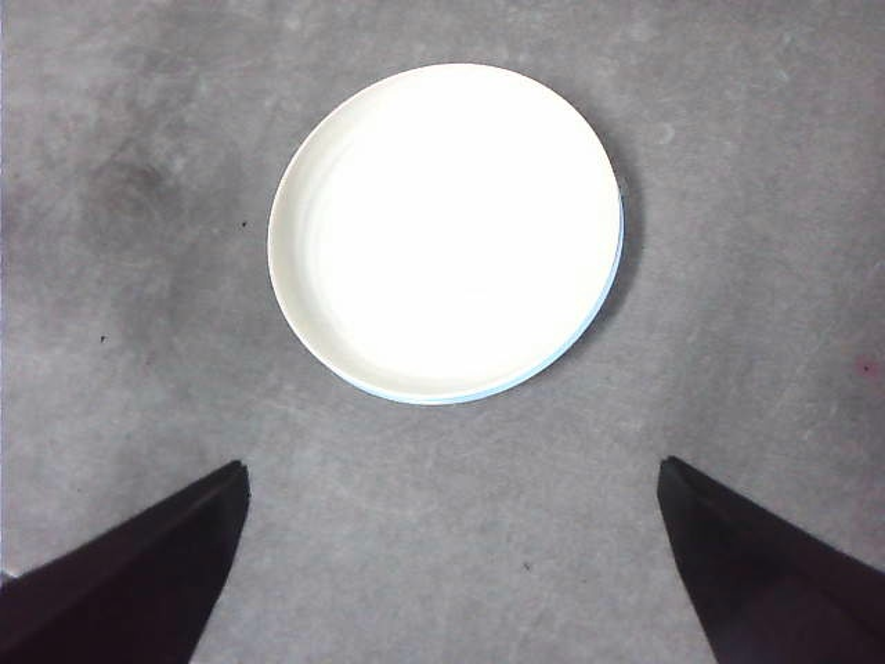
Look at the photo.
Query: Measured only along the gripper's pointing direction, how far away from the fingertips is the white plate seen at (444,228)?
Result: 27.2 cm
